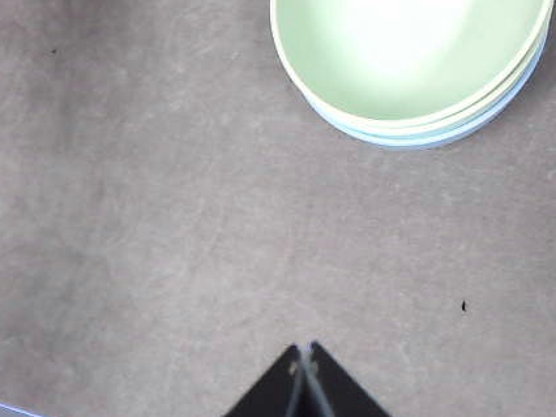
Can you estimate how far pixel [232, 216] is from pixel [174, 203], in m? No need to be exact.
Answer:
0.04
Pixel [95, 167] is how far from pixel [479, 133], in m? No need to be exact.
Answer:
0.26
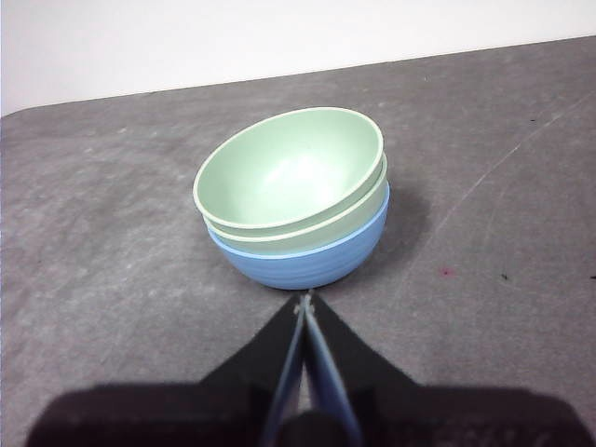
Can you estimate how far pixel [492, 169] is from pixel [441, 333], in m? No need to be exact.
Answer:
0.20
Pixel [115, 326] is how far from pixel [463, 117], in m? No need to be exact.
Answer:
0.41
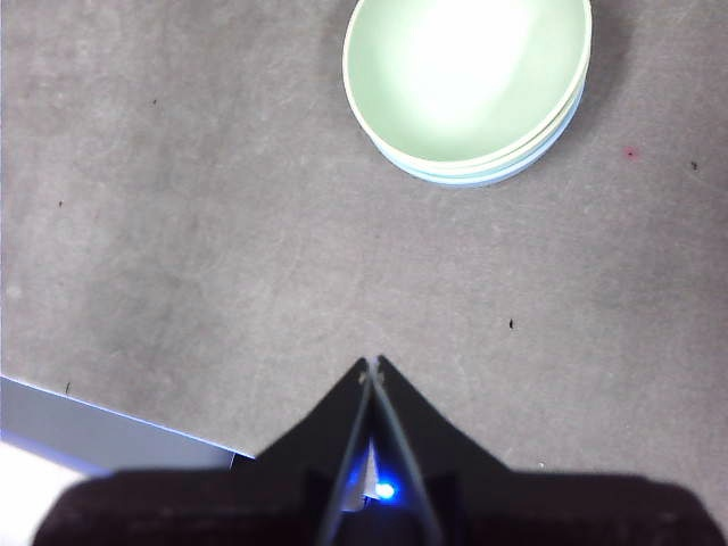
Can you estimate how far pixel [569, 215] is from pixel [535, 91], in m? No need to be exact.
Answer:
0.08
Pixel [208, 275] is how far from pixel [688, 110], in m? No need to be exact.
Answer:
0.35
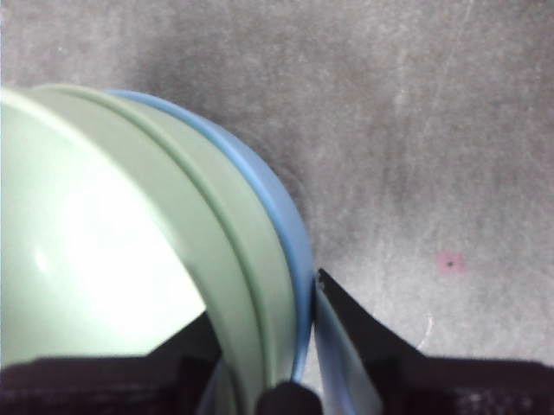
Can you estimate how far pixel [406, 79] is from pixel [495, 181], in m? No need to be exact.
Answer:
0.05
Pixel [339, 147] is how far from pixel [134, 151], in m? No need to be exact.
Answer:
0.11
